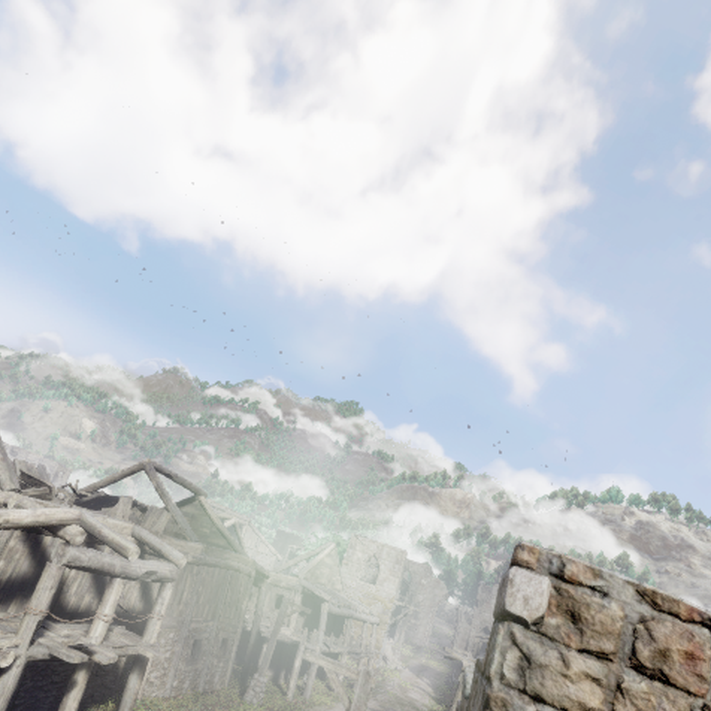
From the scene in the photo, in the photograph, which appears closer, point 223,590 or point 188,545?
point 188,545

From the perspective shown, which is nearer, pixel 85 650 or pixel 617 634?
pixel 617 634

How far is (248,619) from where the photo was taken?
2655 centimetres

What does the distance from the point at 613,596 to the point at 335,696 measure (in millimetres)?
32703

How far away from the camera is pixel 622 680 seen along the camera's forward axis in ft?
8.98

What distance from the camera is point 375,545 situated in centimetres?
4863

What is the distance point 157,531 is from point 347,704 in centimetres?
1082

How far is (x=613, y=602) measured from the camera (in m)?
2.94

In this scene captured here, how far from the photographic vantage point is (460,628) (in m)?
64.2

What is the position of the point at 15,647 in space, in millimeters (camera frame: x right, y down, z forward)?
(-7600, 6567, 9519)

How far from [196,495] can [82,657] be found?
646 inches

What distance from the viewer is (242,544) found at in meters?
38.8

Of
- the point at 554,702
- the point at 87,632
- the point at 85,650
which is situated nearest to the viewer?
the point at 554,702

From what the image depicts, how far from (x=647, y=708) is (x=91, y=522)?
14884 millimetres

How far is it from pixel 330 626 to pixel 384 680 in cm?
1088

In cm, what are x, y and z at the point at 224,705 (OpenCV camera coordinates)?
(-564, 1514, 1872)

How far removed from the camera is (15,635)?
9.74 metres

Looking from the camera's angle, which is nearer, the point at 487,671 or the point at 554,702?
the point at 554,702

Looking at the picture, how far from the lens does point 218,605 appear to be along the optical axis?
2055 cm

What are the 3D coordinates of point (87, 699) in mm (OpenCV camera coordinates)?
(-8645, 11148, 13727)

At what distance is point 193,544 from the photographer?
18.9m

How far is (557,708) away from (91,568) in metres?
12.4

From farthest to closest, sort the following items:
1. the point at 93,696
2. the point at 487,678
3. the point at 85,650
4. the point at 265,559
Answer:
the point at 265,559
the point at 93,696
the point at 85,650
the point at 487,678
